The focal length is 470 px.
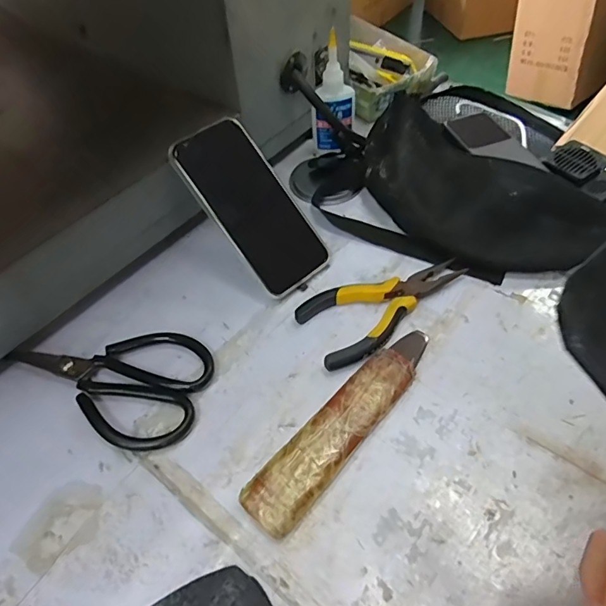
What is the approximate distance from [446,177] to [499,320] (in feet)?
0.505

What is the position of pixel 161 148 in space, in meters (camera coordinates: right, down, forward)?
(-0.129, -0.140, 0.431)

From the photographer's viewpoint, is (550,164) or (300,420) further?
(550,164)

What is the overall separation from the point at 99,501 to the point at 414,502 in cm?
21.9

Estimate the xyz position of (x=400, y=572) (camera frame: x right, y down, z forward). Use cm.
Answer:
(6.1, 16.9, 29.7)

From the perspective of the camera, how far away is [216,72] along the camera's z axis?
0.442 m

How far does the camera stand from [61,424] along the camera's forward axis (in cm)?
36.9

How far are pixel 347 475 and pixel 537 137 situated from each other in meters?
0.458

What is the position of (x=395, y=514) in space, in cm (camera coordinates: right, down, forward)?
(6.2, 14.2, 31.7)

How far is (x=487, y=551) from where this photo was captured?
302 mm

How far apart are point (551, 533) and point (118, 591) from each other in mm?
279

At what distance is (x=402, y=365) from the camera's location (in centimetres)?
36.8

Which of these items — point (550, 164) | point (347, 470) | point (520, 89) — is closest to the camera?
point (347, 470)

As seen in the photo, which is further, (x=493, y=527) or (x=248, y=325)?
(x=248, y=325)

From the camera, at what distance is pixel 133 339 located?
1.339 feet

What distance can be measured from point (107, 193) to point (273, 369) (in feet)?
0.667

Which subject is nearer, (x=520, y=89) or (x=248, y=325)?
(x=248, y=325)

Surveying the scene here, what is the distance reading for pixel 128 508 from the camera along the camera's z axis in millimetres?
329

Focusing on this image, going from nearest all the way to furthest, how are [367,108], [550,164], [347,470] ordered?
[347,470] → [550,164] → [367,108]

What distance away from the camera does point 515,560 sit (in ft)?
0.975

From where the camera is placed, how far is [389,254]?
0.459 metres

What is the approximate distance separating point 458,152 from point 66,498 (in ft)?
1.494

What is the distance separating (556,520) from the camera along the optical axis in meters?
0.310
